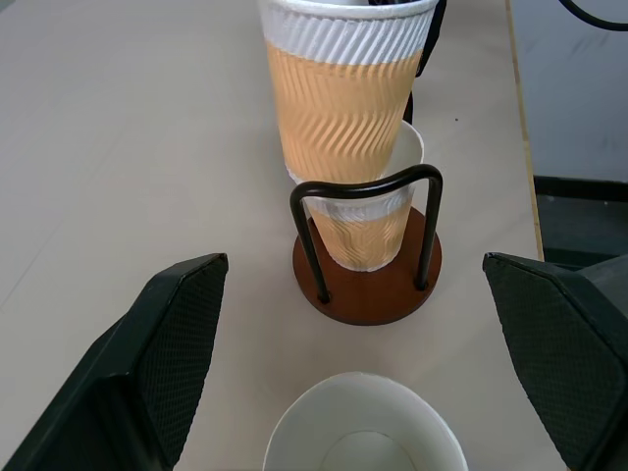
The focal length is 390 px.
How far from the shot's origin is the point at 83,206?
35.3 cm

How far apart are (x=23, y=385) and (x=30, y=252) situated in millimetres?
120

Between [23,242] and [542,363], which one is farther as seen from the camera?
[23,242]

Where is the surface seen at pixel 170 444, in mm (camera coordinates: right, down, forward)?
(-25, 37, 68)

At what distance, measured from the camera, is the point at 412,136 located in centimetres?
21.4

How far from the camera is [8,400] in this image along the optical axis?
0.26 metres

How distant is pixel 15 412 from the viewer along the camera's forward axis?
0.26 metres

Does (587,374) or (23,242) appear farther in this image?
(23,242)

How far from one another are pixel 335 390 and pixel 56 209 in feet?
1.08

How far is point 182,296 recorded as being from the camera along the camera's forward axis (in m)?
0.07

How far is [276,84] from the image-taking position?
6.28 inches

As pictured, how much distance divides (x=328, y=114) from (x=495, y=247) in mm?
180

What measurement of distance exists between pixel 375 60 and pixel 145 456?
0.427 feet

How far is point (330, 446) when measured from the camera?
0.672 ft

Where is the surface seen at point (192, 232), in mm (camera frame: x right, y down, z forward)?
(-99, -4, 317)

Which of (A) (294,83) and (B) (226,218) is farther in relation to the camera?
(B) (226,218)

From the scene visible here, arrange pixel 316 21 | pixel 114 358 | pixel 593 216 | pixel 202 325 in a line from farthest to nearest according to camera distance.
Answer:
pixel 593 216
pixel 316 21
pixel 202 325
pixel 114 358

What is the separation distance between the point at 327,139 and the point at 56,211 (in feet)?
1.02

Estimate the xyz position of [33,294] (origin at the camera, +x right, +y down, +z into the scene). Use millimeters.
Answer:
(-226, 47, 308)

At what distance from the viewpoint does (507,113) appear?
1.127 ft

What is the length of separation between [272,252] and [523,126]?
0.24 m

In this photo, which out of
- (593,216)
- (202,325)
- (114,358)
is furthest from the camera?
(593,216)

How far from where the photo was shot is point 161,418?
6.5 cm
